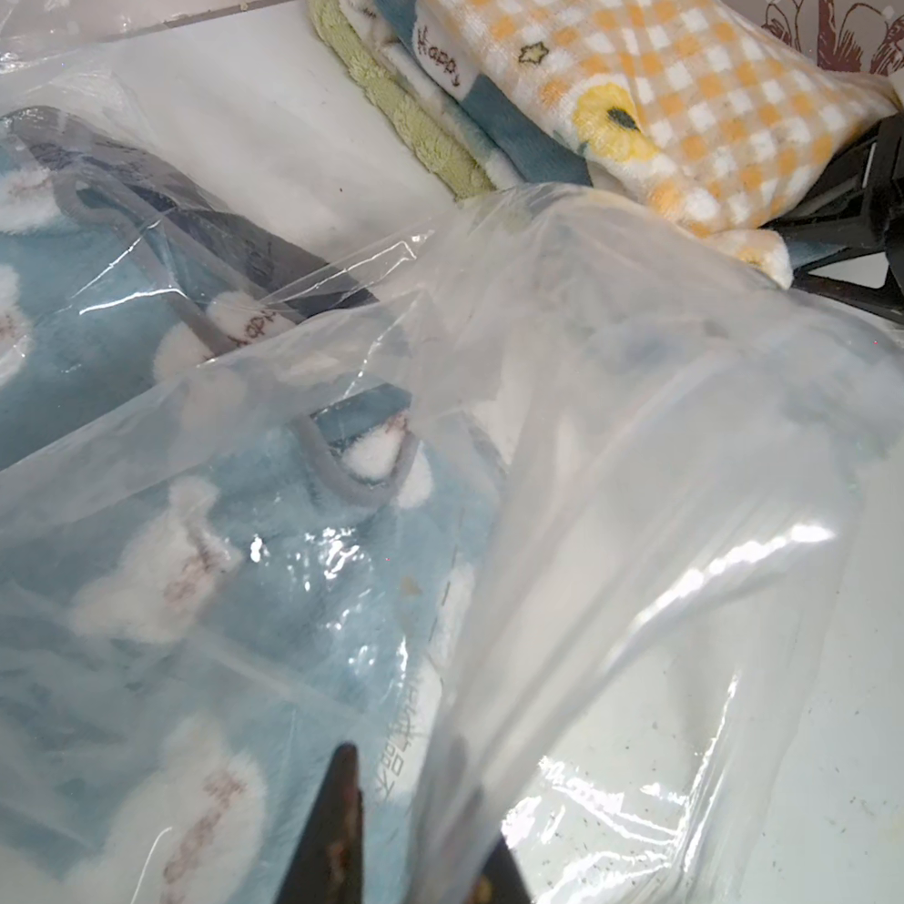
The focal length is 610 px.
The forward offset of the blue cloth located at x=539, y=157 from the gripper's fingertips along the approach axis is 32.0 cm.
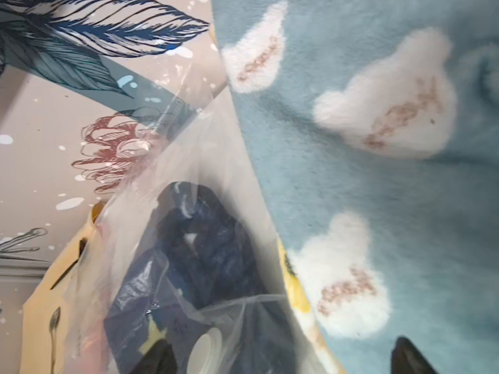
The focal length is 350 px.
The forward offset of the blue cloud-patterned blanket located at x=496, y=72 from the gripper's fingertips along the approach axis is 7.7 cm.
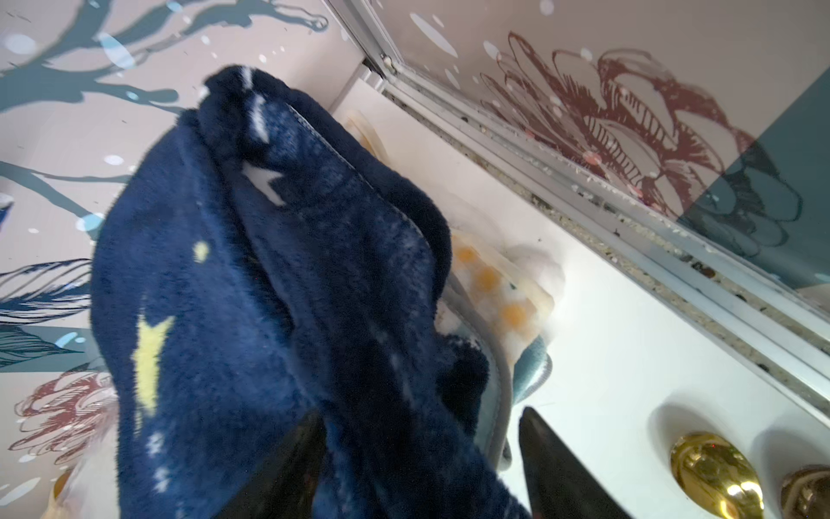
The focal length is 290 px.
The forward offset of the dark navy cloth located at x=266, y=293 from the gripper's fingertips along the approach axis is 5.3 cm.
